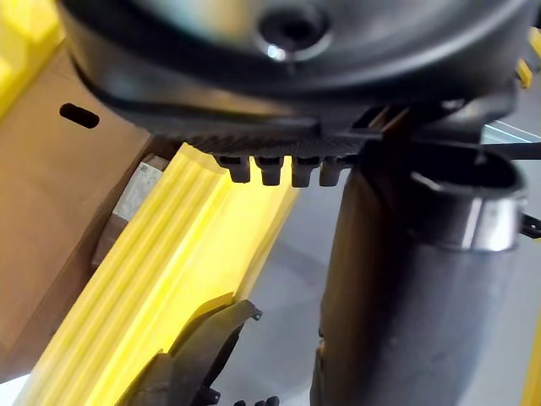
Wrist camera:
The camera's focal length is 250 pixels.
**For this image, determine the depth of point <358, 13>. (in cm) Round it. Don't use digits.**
Four centimetres

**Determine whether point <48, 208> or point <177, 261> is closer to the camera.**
Point <177, 261>

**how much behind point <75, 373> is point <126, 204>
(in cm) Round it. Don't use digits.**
Twenty-eight centimetres

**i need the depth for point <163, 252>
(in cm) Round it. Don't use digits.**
Eighteen centimetres

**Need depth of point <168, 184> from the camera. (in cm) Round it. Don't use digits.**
Nineteen centimetres

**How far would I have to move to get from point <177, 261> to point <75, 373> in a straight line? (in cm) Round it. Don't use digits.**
Nine centimetres

